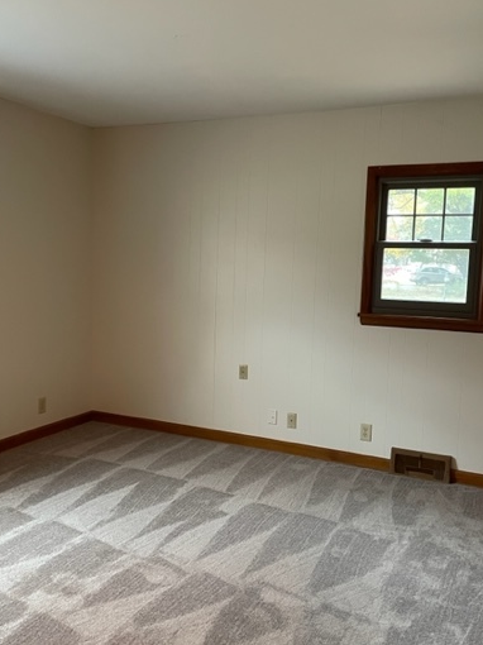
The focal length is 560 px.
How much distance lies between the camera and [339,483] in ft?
11.7

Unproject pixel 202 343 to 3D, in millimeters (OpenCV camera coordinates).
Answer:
(-300, 163, 4375)

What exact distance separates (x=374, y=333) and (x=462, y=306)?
0.58 metres

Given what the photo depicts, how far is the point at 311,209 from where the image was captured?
12.8ft

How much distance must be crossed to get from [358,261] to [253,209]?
2.87 feet

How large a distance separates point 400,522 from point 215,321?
199 centimetres

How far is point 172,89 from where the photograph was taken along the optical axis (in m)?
3.44

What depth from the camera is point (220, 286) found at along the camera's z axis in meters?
4.27

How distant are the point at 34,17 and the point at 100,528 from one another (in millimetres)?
2437

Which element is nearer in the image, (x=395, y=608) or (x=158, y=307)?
(x=395, y=608)

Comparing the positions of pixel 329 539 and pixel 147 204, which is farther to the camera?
pixel 147 204

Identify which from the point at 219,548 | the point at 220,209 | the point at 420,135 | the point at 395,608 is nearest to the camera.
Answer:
the point at 395,608

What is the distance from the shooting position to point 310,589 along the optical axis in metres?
2.38

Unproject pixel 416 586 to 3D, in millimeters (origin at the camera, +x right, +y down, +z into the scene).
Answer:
(766, 1152, 2430)

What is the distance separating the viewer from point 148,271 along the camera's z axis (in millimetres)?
4546

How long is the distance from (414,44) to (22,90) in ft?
7.99

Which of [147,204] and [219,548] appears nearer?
[219,548]

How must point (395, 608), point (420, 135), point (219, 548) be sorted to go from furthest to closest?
point (420, 135)
point (219, 548)
point (395, 608)

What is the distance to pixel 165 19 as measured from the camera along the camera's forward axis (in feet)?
7.94

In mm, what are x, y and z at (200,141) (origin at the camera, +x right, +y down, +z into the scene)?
(-311, -1376, 4254)

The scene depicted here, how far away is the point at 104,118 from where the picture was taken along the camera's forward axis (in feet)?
14.1

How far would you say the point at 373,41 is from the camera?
2559mm

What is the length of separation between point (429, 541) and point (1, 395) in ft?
9.75
